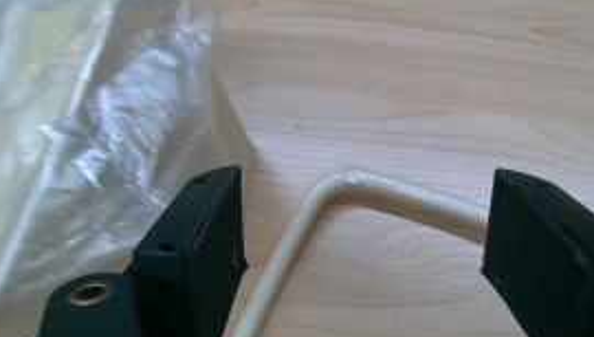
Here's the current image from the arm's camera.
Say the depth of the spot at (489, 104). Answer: about 255 millimeters
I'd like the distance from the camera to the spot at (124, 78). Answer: about 136 millimeters
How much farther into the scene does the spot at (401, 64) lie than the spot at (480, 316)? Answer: about 65 millimeters
